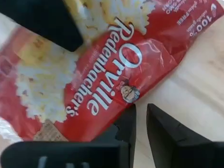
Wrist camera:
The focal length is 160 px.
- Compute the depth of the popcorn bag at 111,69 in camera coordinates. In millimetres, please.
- about 111mm
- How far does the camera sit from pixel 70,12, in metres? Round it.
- about 0.11m
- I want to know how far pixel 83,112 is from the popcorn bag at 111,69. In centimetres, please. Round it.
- about 4cm
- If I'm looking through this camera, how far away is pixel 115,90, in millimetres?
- about 110mm
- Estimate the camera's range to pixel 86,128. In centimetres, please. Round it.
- about 12cm
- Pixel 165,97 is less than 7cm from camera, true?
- no
